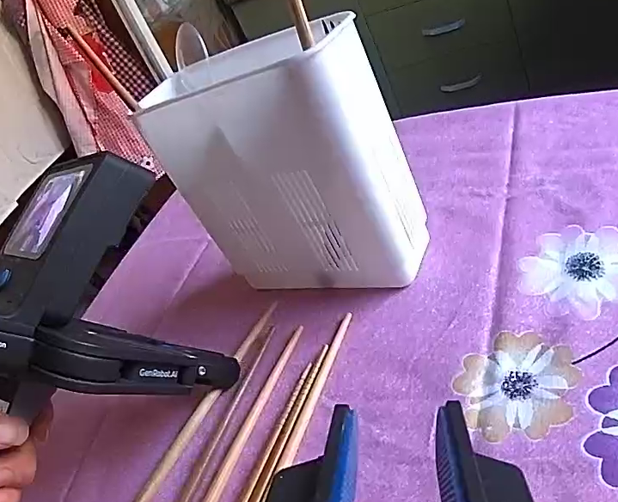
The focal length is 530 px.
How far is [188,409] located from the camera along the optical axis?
32.6cm

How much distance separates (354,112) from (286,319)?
150 millimetres

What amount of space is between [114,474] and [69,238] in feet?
0.608

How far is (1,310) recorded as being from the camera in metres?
0.188

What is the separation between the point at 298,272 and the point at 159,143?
123 mm

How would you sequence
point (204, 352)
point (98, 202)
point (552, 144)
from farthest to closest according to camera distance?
point (552, 144) → point (204, 352) → point (98, 202)

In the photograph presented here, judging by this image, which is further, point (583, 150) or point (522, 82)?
point (522, 82)

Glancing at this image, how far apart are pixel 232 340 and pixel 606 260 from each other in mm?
245

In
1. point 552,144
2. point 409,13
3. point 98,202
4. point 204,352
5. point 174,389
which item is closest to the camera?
point 98,202

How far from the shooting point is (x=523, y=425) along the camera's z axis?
21.7 centimetres

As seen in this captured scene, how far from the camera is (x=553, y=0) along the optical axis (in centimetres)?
149.2

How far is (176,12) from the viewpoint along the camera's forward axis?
4.573ft

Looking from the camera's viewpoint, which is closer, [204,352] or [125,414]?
[204,352]

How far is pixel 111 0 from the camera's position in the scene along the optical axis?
1.129 m

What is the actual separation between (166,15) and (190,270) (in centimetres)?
114.9

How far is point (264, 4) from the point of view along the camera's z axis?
1.659 metres

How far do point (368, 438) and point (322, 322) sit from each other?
0.095 meters

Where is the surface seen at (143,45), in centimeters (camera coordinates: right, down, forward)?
(-41.8, -50.8, 120.0)

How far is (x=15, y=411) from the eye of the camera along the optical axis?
0.203m

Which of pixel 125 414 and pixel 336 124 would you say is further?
pixel 125 414

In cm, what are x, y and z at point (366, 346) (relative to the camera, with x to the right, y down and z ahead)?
(3.3, 5.5, 29.9)

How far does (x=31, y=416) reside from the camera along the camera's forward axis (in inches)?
8.22

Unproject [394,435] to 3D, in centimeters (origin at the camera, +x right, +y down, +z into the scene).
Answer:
(4.0, 9.0, 24.5)
